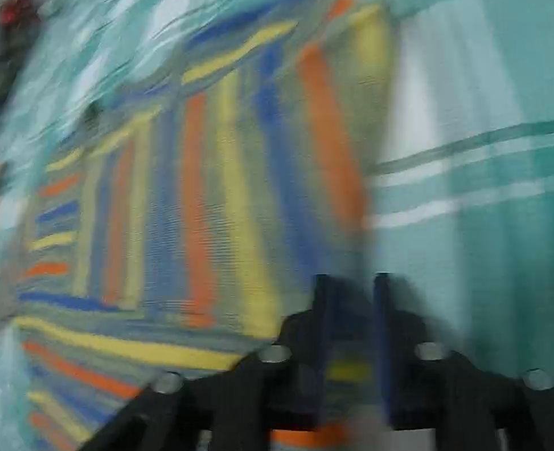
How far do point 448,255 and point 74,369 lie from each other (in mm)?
271

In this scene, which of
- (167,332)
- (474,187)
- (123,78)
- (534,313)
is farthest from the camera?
(123,78)

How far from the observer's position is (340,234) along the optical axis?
5.14 inches

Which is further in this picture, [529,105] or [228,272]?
[228,272]

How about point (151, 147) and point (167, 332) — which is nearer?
point (167, 332)

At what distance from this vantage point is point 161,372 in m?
0.165

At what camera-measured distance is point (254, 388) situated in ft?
0.227

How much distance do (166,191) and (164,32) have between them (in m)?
0.179

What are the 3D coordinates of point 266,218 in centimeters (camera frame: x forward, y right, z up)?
(14.9, -0.5, 0.3)

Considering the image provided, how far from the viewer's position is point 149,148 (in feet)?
0.704

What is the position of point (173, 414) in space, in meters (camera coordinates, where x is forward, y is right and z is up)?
(0.063, -0.023, -0.038)

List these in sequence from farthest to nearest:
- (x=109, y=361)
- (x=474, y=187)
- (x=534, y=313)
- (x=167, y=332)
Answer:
1. (x=109, y=361)
2. (x=167, y=332)
3. (x=474, y=187)
4. (x=534, y=313)

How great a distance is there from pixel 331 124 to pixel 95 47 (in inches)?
18.51

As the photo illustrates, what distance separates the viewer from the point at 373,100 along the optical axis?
0.136 meters

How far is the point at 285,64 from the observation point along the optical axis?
0.541 feet

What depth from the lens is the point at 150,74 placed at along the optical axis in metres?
0.253

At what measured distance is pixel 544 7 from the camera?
9.5 centimetres

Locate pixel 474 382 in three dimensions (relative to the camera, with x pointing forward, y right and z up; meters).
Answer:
(0.060, 0.039, -0.034)

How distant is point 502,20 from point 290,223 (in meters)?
0.128

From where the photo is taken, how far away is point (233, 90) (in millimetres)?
180

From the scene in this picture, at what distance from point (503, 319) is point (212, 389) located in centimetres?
8.8

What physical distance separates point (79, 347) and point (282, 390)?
0.224m

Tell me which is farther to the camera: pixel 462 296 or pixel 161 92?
pixel 161 92
